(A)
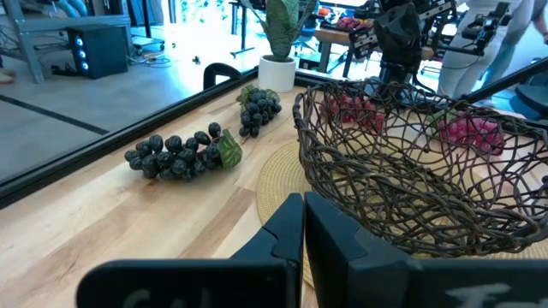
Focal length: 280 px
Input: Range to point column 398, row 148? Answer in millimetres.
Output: 459 mm
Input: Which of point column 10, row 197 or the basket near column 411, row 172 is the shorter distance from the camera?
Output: point column 10, row 197
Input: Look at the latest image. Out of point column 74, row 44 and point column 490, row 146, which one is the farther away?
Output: point column 74, row 44
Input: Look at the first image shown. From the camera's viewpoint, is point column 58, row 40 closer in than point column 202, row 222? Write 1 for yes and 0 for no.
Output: 0
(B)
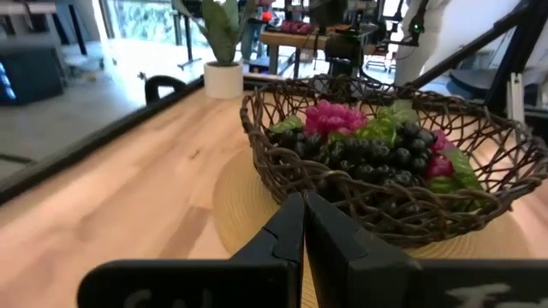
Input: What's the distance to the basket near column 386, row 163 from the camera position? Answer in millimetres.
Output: 283 mm
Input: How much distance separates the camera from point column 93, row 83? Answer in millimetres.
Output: 3486 mm
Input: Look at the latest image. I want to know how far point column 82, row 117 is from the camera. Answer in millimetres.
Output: 2602 mm
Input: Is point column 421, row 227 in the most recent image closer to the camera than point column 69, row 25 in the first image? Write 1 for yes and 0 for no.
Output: 1
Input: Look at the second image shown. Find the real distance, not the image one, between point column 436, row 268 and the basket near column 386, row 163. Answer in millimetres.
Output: 265 mm
